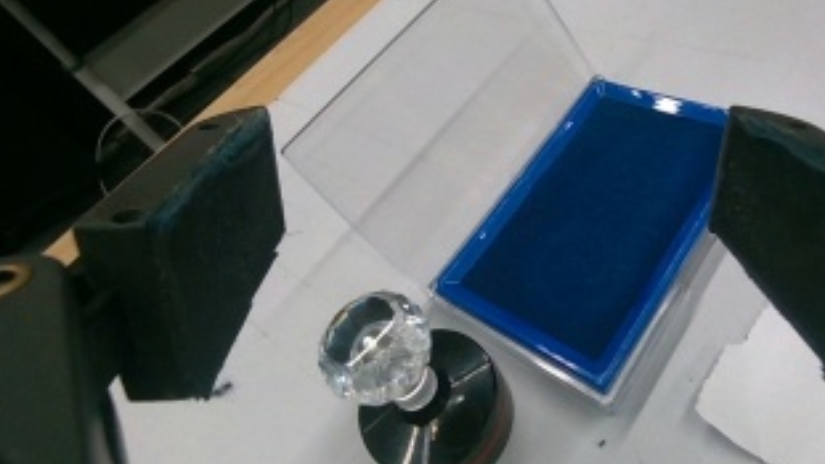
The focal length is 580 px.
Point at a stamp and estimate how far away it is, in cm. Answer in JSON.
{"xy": [415, 377], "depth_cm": 16.6}
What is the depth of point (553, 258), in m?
0.23
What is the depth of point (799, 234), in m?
0.09
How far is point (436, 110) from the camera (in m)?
0.25
